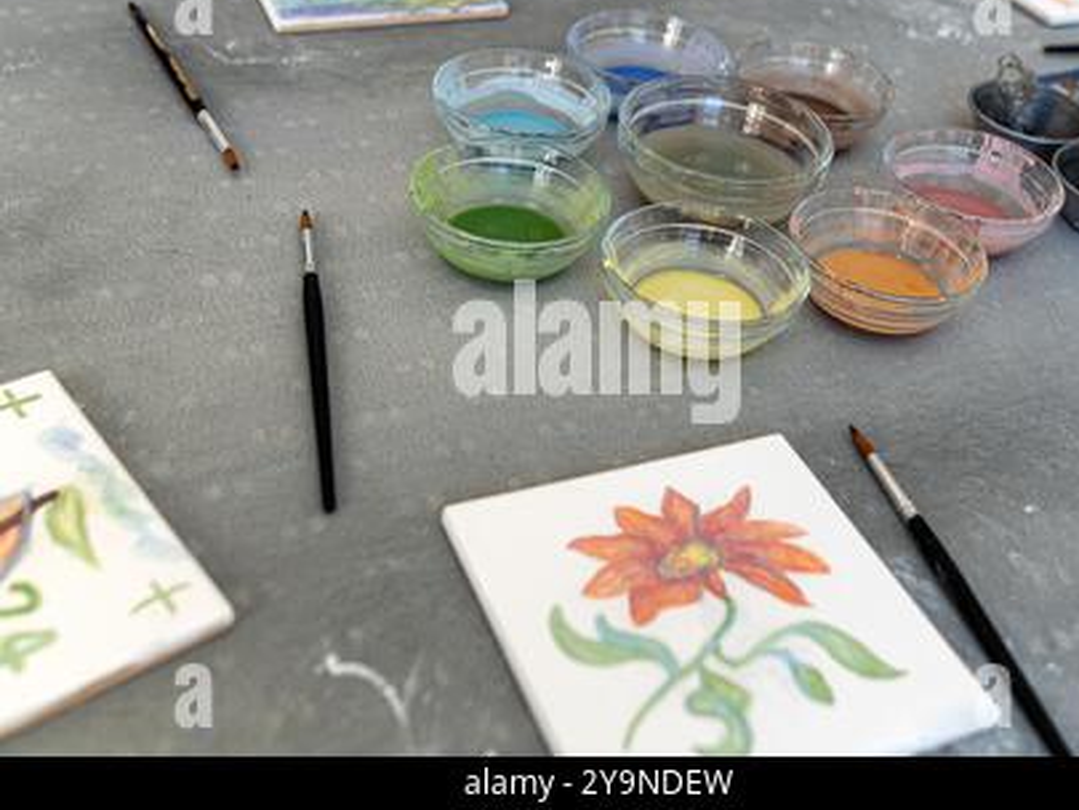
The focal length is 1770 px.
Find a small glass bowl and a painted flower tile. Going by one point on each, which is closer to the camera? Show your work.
Small glass bowl: at (723, 147), depth: about 81.1 cm
Painted flower tile: at (712, 614), depth: about 59.5 cm
Comparison: 59.5 < 81.1
Answer: painted flower tile
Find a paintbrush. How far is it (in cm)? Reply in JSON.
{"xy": [963, 598], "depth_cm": 61.5}
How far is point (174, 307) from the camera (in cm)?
68.9
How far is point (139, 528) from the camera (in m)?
0.591
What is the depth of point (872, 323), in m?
0.726
